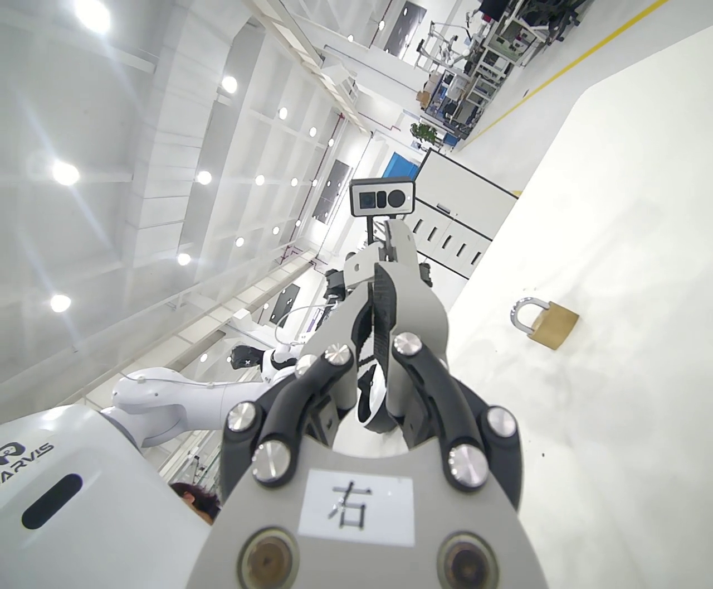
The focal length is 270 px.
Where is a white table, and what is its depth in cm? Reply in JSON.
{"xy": [639, 222], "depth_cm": 23.4}
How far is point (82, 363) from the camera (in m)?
3.165
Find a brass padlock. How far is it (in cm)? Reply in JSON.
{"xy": [552, 325], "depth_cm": 26.6}
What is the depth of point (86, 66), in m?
2.039
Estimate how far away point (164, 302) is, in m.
3.981
